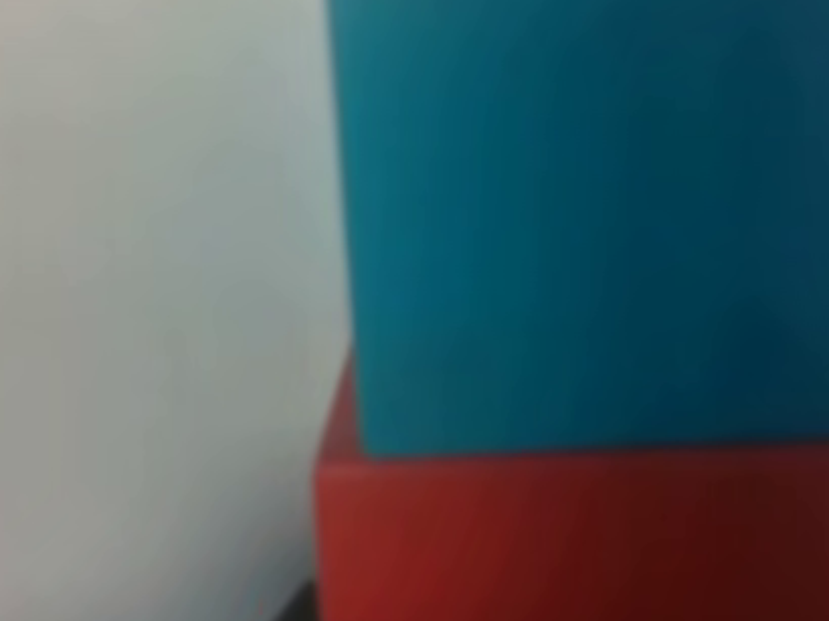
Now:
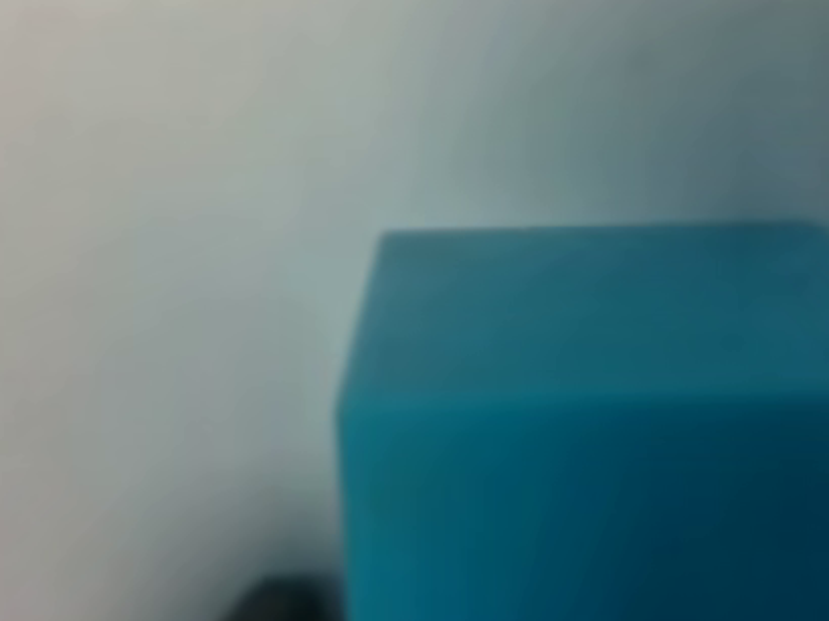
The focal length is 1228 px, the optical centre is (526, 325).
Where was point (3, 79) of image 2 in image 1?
out of view
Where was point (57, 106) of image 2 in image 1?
out of view
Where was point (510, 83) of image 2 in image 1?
out of view
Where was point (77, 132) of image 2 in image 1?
out of view
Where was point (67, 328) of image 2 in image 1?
out of view
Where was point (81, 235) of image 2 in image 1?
out of view
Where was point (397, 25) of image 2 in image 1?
out of view
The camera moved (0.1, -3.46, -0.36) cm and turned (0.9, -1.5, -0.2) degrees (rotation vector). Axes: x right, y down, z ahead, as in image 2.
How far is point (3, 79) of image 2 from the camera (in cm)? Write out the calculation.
In image 1: out of view, so can't triangulate
Estimated depth ≈ 9.6 cm
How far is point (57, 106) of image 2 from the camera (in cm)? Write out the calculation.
In image 1: out of view, so can't triangulate
Estimated depth ≈ 9.7 cm
